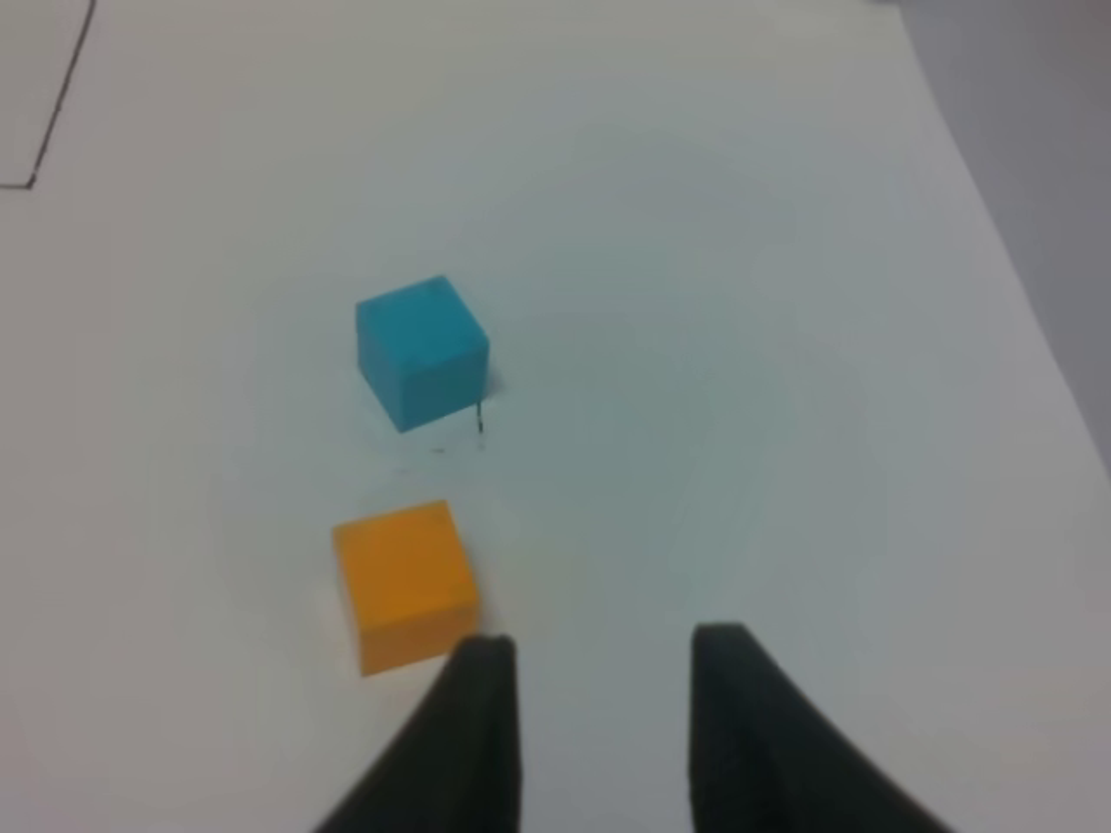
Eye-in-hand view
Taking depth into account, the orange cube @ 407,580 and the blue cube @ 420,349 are 10.1 centimetres apart.
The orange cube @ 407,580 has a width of 4.1 centimetres.
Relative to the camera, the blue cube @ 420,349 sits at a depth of 41.1 centimetres.
